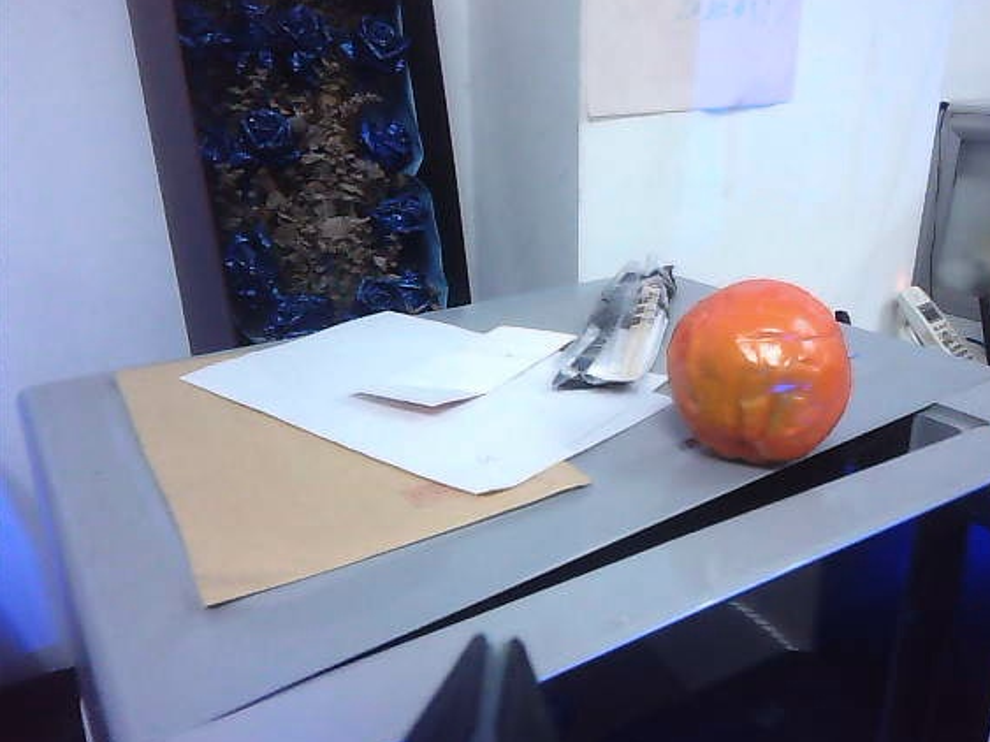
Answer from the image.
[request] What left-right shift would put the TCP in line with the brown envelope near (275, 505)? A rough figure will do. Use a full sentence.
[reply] The arm's lateral step to align the jaws with the brown envelope near (275, 505) is 0.10 m left.
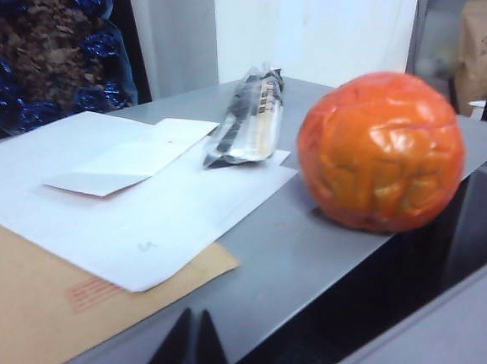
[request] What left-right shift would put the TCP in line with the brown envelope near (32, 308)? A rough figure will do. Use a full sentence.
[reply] The arm's lateral step to align the jaws with the brown envelope near (32, 308) is 0.07 m left.
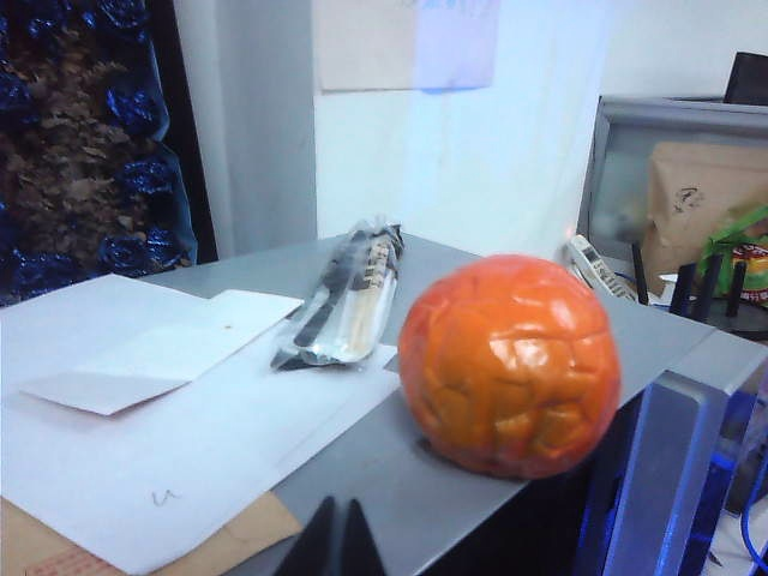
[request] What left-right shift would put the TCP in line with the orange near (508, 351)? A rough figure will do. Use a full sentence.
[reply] The arm's lateral step to align the jaws with the orange near (508, 351) is 0.04 m right.
